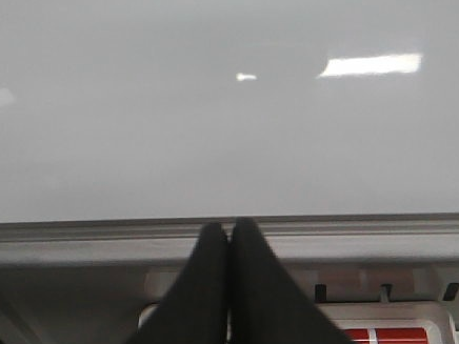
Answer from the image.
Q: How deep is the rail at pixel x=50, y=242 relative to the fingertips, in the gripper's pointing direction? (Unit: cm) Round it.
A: Roughly 10 cm ahead of the tips.
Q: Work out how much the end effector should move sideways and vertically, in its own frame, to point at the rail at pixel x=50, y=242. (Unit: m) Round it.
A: The gripper should go 0.08 m to the left and 0.06 m down.
